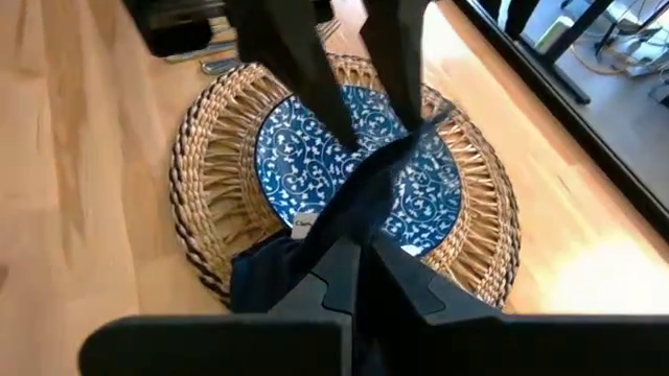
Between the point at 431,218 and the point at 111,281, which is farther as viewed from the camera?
the point at 431,218

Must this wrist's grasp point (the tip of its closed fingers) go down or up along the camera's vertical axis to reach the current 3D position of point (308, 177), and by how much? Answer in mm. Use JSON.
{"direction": "up", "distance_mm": 30}

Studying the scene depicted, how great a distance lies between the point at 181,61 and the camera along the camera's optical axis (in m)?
0.391

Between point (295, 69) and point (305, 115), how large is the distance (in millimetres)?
214

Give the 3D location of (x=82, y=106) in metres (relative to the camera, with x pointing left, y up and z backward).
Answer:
(0.245, 0.082, -0.330)

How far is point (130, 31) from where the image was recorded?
39.7 centimetres

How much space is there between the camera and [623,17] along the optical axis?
2509 millimetres

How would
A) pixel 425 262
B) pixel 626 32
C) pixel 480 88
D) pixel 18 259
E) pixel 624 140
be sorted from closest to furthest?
pixel 18 259 → pixel 425 262 → pixel 480 88 → pixel 624 140 → pixel 626 32

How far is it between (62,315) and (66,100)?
8.25 inches

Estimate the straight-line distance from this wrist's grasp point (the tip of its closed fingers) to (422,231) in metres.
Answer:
0.231

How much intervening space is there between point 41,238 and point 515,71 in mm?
653

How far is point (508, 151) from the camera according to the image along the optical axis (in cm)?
44.9

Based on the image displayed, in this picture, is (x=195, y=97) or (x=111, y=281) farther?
(x=195, y=97)

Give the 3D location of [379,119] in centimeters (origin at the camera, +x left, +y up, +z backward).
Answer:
(-5.6, 8.1, -39.7)

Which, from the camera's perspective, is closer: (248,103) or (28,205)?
(28,205)

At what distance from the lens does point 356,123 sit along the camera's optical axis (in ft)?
1.273

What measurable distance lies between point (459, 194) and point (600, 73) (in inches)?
115.74

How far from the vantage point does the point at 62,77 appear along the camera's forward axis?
34.1cm

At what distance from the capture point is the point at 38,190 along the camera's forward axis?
0.911ft

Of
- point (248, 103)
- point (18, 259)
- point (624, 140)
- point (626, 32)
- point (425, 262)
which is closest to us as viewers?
point (18, 259)

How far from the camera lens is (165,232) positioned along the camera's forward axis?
285 mm

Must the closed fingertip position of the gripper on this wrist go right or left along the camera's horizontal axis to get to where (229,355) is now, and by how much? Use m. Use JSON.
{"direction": "left", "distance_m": 0.021}

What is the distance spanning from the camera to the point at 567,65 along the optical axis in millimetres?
2432

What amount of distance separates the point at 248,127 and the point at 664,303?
1.640 ft

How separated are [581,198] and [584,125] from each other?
0.132 meters

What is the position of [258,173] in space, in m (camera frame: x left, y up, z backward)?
(0.065, 0.014, -0.304)

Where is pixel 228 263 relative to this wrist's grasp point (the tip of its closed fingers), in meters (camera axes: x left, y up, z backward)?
(0.096, -0.043, -0.170)
